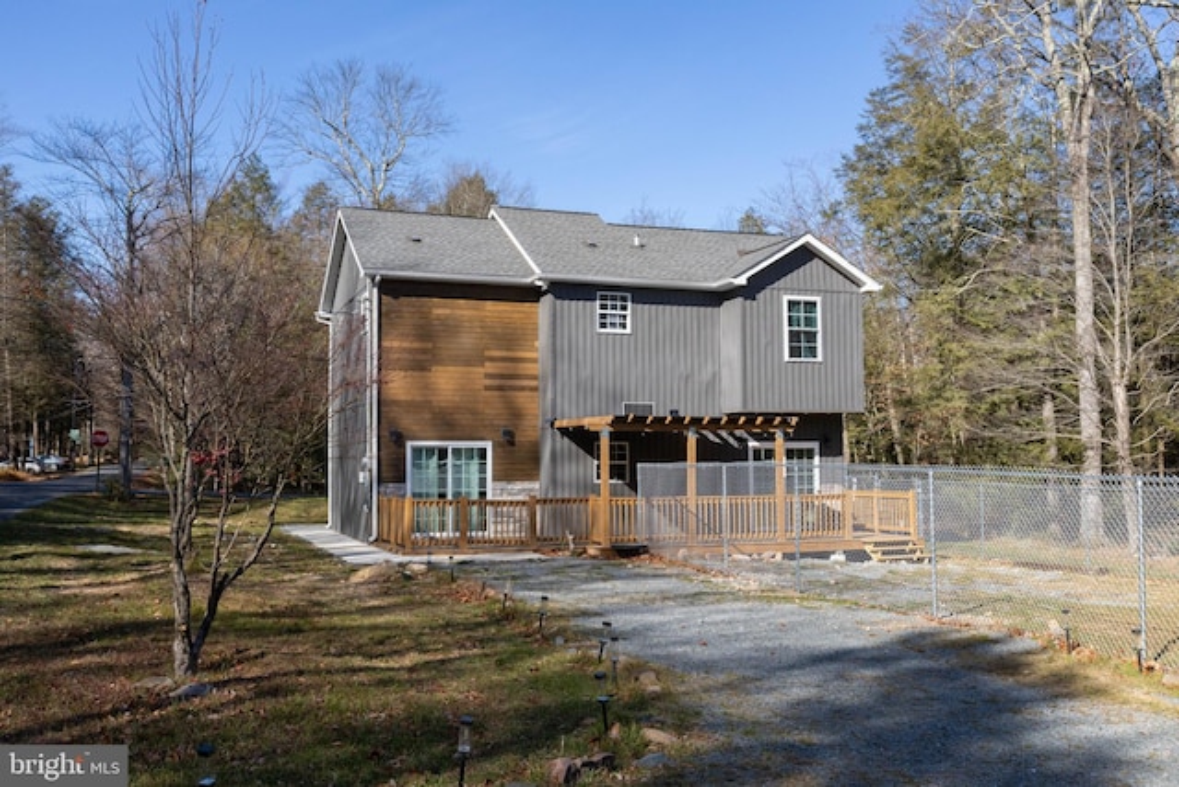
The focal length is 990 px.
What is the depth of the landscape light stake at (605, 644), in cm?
842.2
